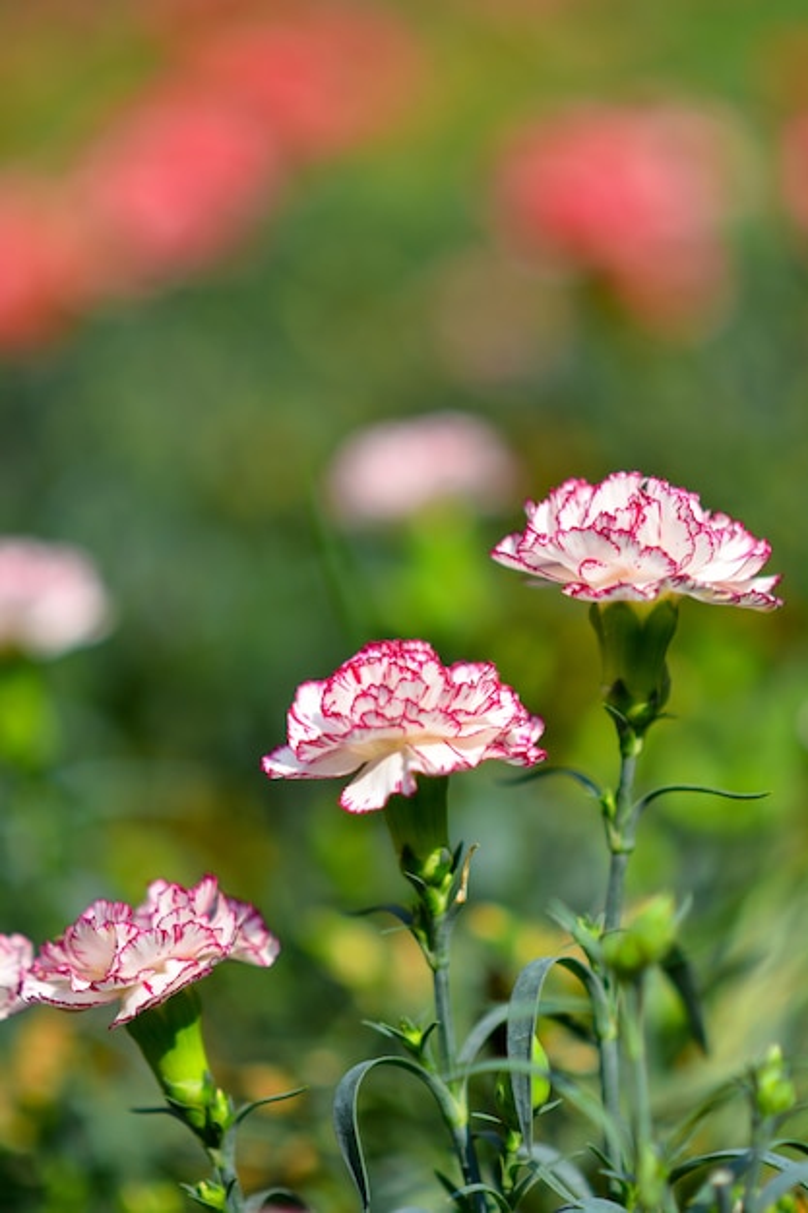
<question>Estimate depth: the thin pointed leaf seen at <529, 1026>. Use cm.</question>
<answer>50.3 cm</answer>
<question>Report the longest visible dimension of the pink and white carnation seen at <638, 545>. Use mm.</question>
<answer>55 mm</answer>
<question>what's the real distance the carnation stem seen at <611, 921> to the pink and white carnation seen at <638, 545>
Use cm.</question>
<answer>7.9 cm</answer>
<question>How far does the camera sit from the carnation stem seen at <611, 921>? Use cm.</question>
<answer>51.7 cm</answer>
